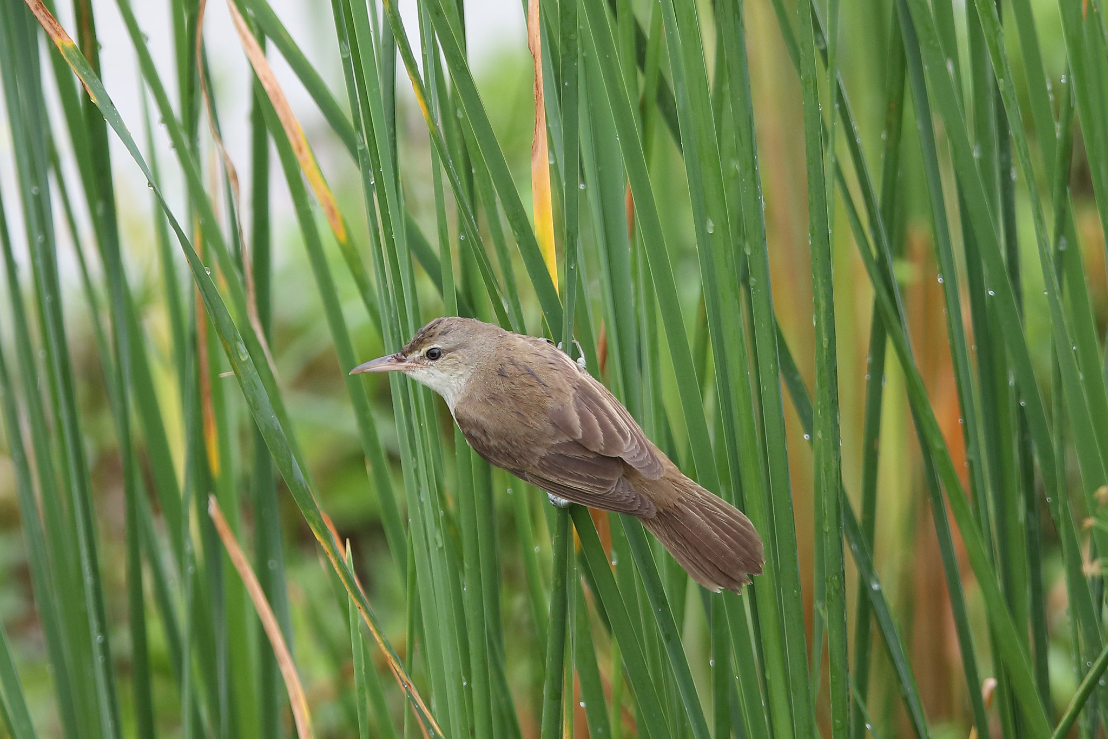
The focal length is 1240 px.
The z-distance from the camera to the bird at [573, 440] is 47.5 cm.
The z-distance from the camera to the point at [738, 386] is 37.7 cm.
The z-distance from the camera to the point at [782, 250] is 65.6 cm.
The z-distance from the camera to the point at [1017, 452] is 45.1 cm.
